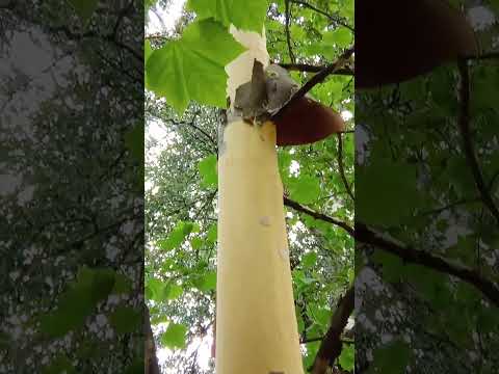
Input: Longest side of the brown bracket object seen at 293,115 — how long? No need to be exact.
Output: I'd say 0.2 m.
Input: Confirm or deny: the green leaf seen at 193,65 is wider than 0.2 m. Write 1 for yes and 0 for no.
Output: 0
